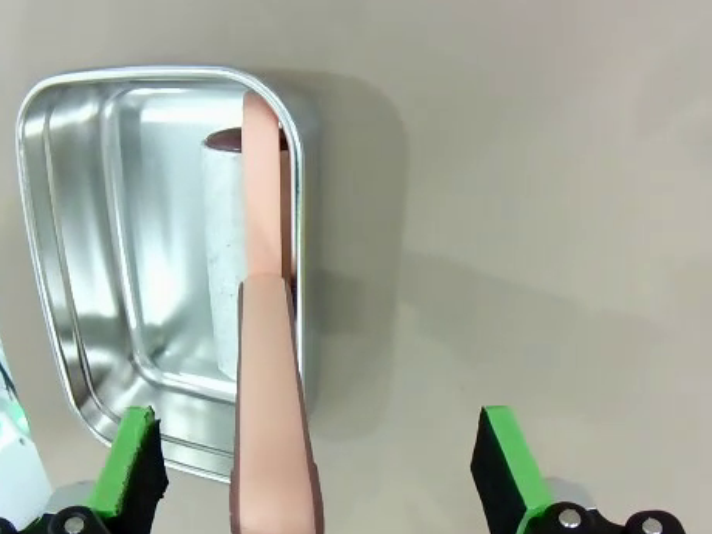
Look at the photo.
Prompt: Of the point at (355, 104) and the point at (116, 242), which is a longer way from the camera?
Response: The point at (116, 242)

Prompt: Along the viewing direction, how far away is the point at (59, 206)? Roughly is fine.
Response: Around 23cm

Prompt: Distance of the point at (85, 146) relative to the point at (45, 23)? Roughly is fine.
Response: Around 7cm

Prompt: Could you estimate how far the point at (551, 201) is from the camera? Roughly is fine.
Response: Around 22cm

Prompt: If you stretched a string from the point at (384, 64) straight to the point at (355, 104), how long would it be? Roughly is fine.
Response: Around 2cm

